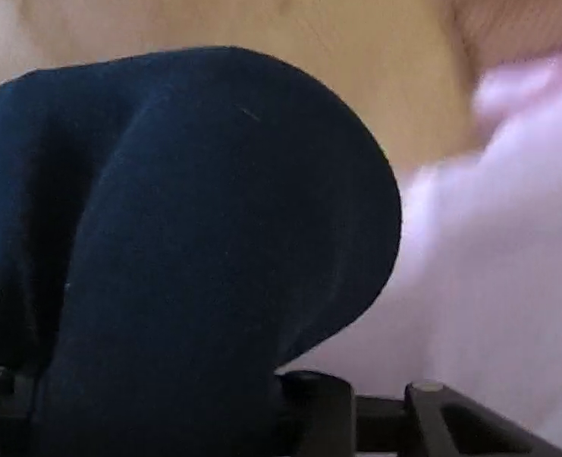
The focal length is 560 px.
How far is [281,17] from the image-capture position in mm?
332

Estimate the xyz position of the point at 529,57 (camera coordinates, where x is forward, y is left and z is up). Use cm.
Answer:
(31.1, -15.7, 10.0)

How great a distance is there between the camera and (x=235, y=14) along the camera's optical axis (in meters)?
0.338

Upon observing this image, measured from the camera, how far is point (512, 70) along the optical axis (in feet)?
1.040

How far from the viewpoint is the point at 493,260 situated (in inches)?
9.44

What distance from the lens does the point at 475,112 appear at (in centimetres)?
33.1

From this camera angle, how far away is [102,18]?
1.172 feet

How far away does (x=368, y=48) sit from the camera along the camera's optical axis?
331 mm

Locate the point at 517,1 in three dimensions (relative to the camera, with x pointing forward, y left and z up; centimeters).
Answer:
(29.8, -14.9, 13.1)

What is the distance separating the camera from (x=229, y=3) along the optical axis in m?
0.336

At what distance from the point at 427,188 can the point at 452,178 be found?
16 mm

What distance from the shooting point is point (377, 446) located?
0.094 metres

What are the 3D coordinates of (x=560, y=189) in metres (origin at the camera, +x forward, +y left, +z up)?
(0.259, -0.143, 0.018)
